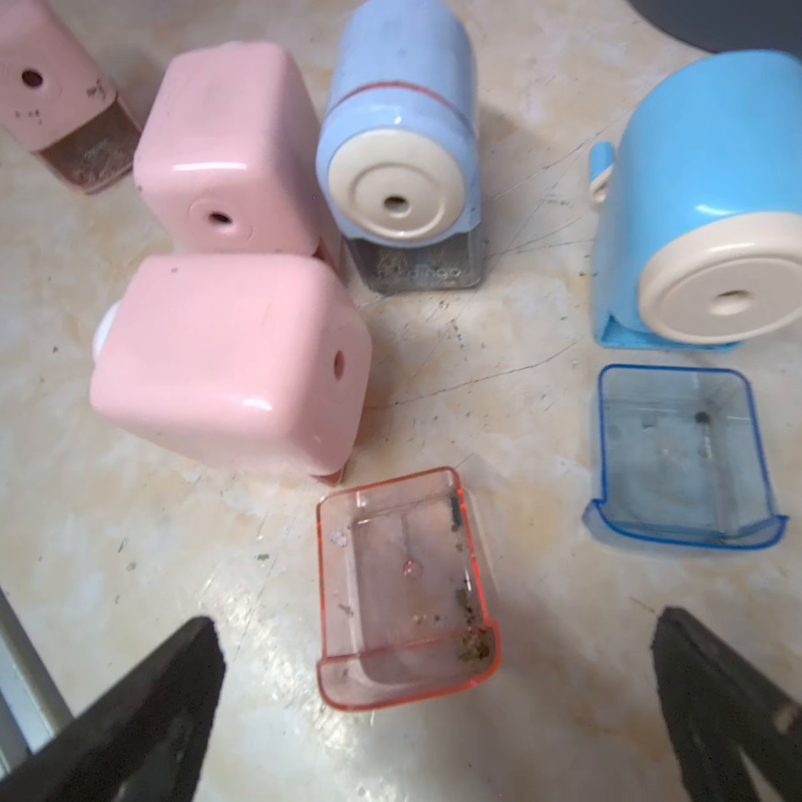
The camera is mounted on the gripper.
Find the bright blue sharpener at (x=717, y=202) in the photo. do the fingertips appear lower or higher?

Lower.

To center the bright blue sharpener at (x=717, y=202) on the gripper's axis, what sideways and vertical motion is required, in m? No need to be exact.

0.08 m to the right, then 0.08 m up.

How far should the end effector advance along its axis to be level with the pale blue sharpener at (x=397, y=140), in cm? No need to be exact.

9 cm.

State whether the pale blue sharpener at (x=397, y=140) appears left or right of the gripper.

Left.

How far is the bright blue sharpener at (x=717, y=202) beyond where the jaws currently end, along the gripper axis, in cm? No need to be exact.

7 cm.

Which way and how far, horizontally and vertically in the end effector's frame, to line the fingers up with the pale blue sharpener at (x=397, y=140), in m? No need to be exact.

0.01 m to the left, then 0.09 m up.

